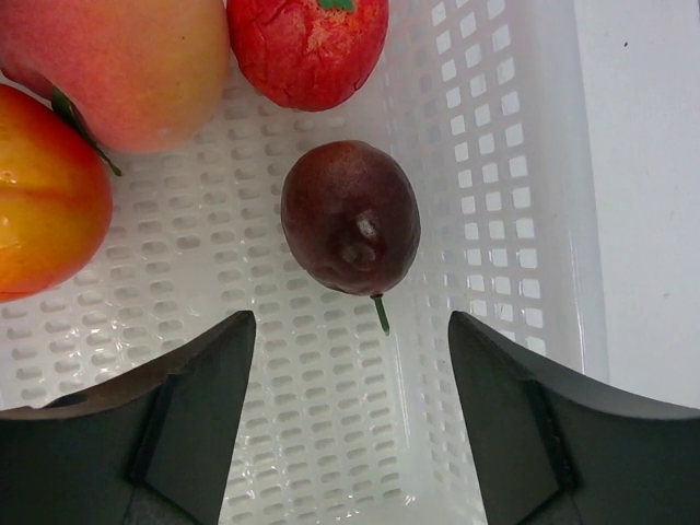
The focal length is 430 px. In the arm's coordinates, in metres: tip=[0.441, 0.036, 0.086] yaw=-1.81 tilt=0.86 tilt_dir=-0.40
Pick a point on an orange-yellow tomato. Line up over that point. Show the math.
Orange-yellow tomato: at (55, 183)
Spot straight below the gripper: (326, 302)
Error right in the image ~ -0.094 m
Error up in the image ~ 0.046 m
Image right, in the arm's axes = (cos(yaw), sin(yaw)) = (cos(-1.81), sin(-1.81)) = (-0.237, -0.972)
Image up, in the arm's axes = (-sin(yaw), cos(yaw)) = (0.972, -0.237)
Move = error right * image right + error up * image up = -0.094 * (-0.237, -0.972) + 0.046 * (0.972, -0.237) = (0.067, 0.080) m
New position = tip + move = (0.441, 0.036) + (0.067, 0.080) = (0.508, 0.116) m
Distance to move = sqrt(0.067**2 + 0.080**2) = 0.104 m
Lined up to begin with (within 0.02 m)? 0.104 >= 0.02, so no
